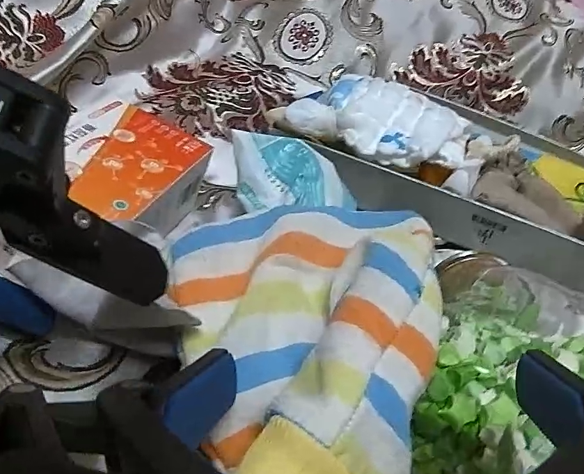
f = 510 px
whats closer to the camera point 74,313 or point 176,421 point 176,421
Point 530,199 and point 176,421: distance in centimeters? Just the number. 33.0
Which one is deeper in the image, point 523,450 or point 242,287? point 242,287
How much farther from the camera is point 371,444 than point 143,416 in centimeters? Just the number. 6.3
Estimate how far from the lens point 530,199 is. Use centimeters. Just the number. 35.7
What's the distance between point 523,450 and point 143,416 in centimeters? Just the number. 13.6
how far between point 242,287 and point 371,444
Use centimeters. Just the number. 8.2
